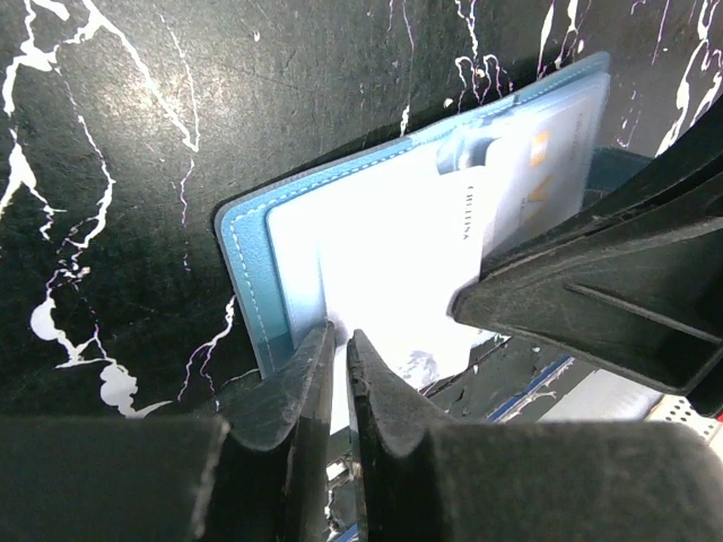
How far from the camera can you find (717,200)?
0.137m

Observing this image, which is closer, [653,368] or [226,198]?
[226,198]

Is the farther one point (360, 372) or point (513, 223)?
point (513, 223)

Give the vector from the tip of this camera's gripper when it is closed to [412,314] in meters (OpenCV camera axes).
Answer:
(0.025, -0.005, 0.015)

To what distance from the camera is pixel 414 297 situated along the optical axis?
160 mm

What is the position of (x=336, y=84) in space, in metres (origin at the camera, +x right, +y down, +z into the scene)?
(-0.006, -0.045, 0.119)

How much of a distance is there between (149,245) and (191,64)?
1.53 inches

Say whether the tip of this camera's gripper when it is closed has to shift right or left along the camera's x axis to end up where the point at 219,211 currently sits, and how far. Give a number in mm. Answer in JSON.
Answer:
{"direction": "left", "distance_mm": 25}

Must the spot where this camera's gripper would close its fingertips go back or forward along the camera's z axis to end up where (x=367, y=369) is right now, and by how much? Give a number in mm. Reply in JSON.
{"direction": "back", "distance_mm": 44}

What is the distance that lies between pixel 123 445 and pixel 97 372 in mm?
91

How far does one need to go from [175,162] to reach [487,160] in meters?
0.096

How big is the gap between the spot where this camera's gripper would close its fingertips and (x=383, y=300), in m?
0.019

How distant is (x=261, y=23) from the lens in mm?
100

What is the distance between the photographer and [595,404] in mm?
493

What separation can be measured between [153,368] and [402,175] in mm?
84

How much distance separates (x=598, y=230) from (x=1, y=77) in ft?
0.505

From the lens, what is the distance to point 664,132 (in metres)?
0.279

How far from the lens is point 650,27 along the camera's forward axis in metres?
0.213

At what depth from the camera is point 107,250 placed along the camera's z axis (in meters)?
0.100

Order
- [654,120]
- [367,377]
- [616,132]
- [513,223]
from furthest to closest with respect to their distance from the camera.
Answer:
[654,120], [616,132], [513,223], [367,377]

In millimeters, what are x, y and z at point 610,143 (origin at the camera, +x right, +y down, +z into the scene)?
(120, -61, 239)

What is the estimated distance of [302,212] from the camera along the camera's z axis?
126mm

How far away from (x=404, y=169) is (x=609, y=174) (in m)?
0.120

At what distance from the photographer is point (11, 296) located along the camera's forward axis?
9.1 centimetres

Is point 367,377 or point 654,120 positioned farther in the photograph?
point 654,120

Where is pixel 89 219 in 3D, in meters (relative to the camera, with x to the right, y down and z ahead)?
(-0.054, -0.010, 0.095)

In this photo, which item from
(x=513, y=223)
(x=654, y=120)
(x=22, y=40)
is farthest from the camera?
(x=654, y=120)
